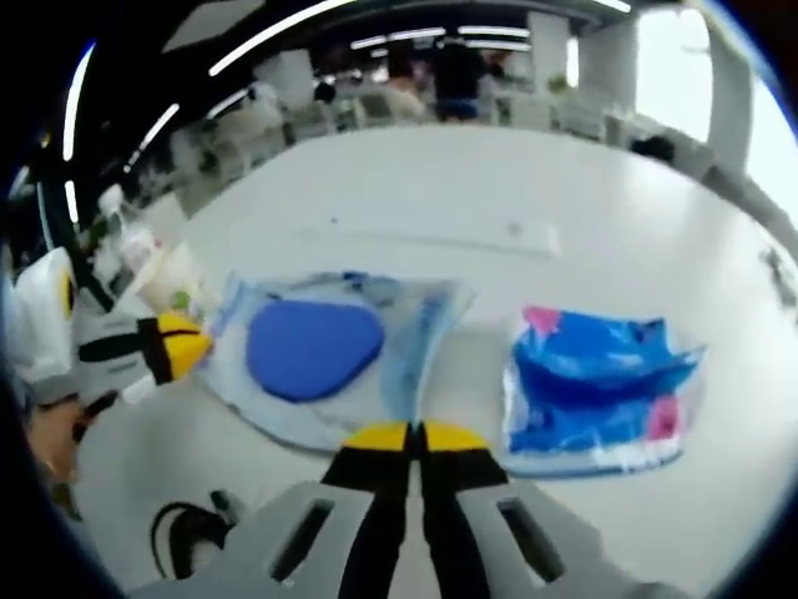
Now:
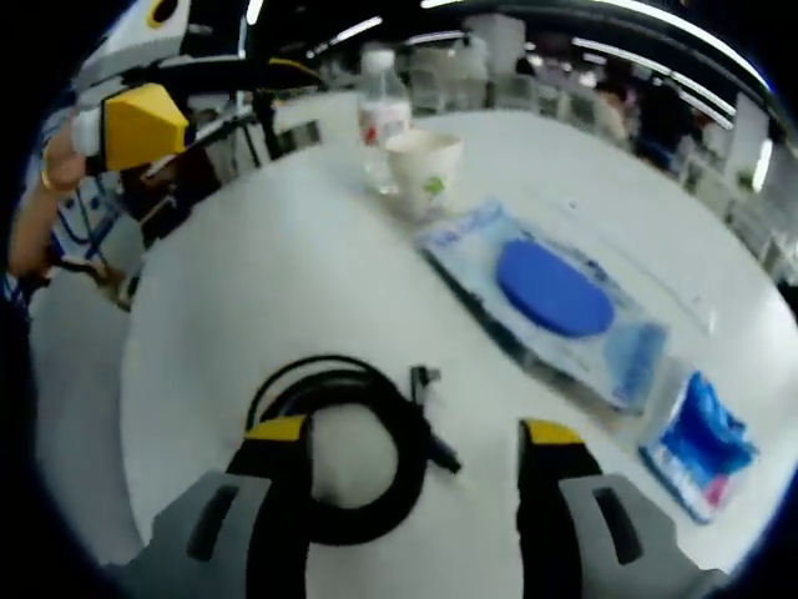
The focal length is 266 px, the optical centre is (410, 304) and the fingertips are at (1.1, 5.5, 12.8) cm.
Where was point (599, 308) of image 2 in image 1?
[359, 332]
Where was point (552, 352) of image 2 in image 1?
[312, 431]
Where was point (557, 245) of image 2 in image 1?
[303, 284]
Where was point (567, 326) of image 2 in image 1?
[322, 385]
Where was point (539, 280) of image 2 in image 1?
[285, 348]
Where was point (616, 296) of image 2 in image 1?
[378, 297]
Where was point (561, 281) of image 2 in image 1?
[310, 329]
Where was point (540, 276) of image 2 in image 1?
[286, 342]
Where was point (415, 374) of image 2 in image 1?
[215, 500]
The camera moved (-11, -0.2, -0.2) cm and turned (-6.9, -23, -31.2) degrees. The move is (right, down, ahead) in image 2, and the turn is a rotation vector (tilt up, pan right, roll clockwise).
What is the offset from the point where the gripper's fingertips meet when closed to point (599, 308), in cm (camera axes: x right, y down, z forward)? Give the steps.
Same point in image 1: (359, 332)
Lens distortion: too large to triangulate
Estimated depth ≈ 16.2 cm
Right of the camera ≈ 14.1 cm
Down from the camera ≈ 0.3 cm
From the fingertips = (right, down, depth) - fingertips = (14.1, 0.3, 16.2) - (1.1, 5.5, 12.8) = (13.0, -5.2, 3.4) cm
Is that point where the fingertips would close? no
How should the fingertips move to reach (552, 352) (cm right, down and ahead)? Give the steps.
Same point in image 1: (312, 431)
Lens distortion: too large to triangulate
Estimated depth ≈ 14.4 cm
Right of the camera ≈ 8.7 cm
Down from the camera ≈ 3.0 cm
From the fingertips = (right, down, depth) - fingertips = (8.7, 3.0, 14.4) - (1.1, 5.5, 12.8) = (7.6, -2.5, 1.6) cm
Is that point where the fingertips would close? no
